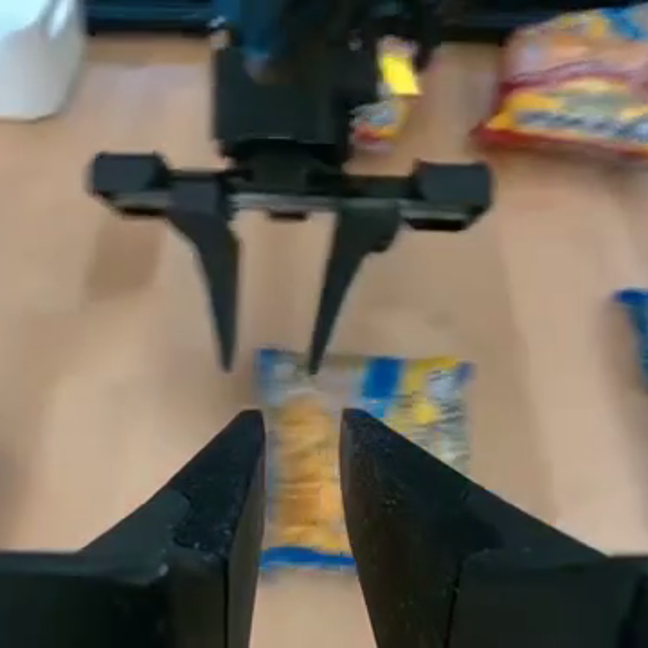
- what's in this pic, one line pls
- Black gripper fingers and dark jaws around a colourful packet on a light wood-toned surface, with other packets and a white object near the edges.
- Please tell me how far I should go up or down in the gripper's frame to center on the packet @ (308, 458). I need it in cm.
- down by 10.4 cm
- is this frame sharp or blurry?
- It's blurry, with the packets and tabletop noticeably smeared.
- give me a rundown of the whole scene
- A black two-fingered gripper hangs over a light wood-toned surface, with another pair of dark jaws coming in from the bottom edge. A blue, yellow and clear packet with orange-tan contents lies between them. More colourful packets sit at the top and right, and part of a white object shows in the top left corner.
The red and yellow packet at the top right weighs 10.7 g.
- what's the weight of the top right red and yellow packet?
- It weighs 10.7 g.
- What is the depth gap between the gripper fingertips and the packet @ (308, 458), along the approach direction only, in cm?
- 15.6 cm
- how much left or right till im lined up with the packet @ (308, 458)
I need it in cm.
- right by 2.1 cm
